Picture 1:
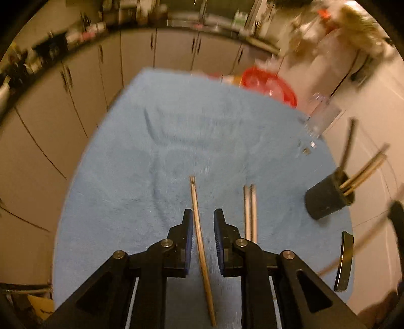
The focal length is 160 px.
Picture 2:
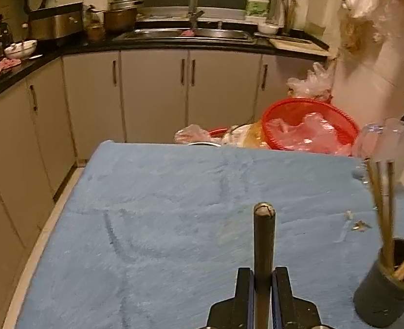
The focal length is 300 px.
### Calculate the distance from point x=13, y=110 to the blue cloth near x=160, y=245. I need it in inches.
About 43.0 inches.

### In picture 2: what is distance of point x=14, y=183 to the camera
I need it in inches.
The camera is 45.7 inches from point x=14, y=183.

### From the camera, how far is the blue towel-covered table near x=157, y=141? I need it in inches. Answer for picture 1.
Somewhere near 10.7 inches.

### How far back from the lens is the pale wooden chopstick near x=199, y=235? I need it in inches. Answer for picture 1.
Somewhere near 8.1 inches.

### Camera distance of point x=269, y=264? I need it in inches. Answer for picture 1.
Approximately 2.4 inches.

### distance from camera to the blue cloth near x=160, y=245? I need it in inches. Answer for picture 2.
It's roughly 16.9 inches from the lens.

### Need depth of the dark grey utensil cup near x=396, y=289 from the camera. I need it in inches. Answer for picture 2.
Close to 10.3 inches.

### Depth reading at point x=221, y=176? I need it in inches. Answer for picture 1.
Looks like 10.4 inches.

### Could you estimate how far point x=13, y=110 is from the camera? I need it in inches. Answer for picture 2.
Point x=13, y=110 sits about 43.5 inches away.

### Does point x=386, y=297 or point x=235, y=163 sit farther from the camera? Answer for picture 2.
Probably point x=235, y=163.

